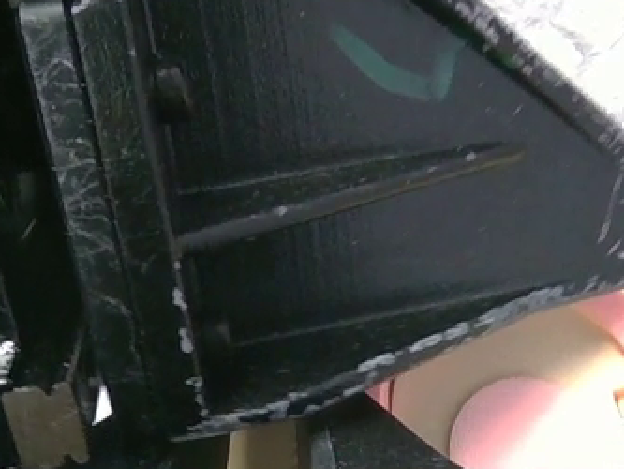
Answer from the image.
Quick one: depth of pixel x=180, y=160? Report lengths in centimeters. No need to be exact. around 9 cm
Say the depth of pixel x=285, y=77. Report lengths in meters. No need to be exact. around 0.09 m
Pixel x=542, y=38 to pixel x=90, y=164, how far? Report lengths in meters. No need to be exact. around 0.18 m
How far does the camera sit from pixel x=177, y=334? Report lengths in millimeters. around 82 mm
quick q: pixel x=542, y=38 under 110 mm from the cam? no
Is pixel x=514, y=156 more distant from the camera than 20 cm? no
